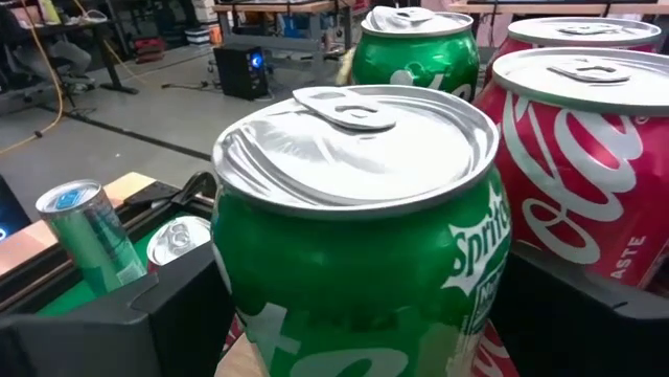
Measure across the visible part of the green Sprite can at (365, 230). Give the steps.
True size ≈ 6.4 cm
Edges: (211, 230), (510, 230)
Size in the image = 510 − 211 = 299 px
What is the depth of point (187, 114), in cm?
303.7
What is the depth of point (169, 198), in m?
0.499
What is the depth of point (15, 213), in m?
1.475
